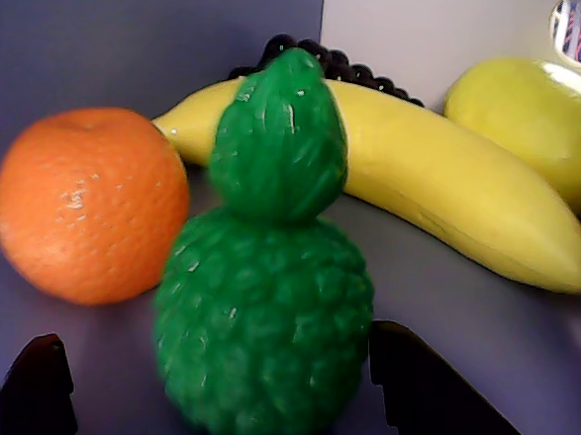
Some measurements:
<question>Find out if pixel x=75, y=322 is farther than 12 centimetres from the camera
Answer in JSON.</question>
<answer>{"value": true}</answer>
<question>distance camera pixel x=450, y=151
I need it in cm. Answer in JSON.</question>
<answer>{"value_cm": 19.1}</answer>
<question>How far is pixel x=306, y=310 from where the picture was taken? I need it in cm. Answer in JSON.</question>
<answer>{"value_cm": 10.1}</answer>
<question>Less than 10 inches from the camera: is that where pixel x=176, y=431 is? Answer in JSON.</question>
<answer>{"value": true}</answer>
